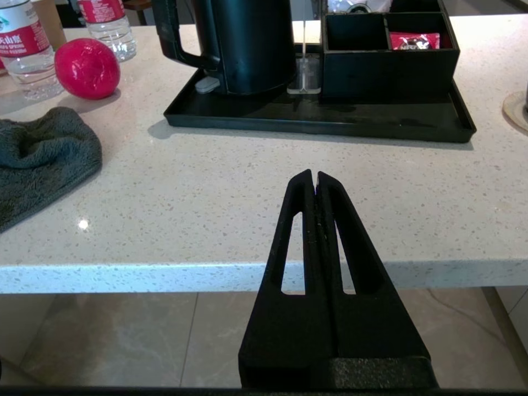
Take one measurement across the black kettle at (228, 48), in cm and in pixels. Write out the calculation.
True size ≈ 16.7 cm
Edge pixels: (161, 48), (293, 48)
Apparent size = 293 − 161 = 132 px
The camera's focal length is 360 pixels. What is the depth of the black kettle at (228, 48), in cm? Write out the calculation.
Depth = focal length × true size / apparent size = 360 × 16.7 / 132 = 45.5 cm
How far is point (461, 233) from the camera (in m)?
0.309
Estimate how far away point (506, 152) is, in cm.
39.2
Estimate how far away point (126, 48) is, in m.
0.603
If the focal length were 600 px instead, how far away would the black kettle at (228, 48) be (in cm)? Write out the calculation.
Depth = focal length × true size / apparent size = 600 × 16.7 / 132 = 75.9 cm
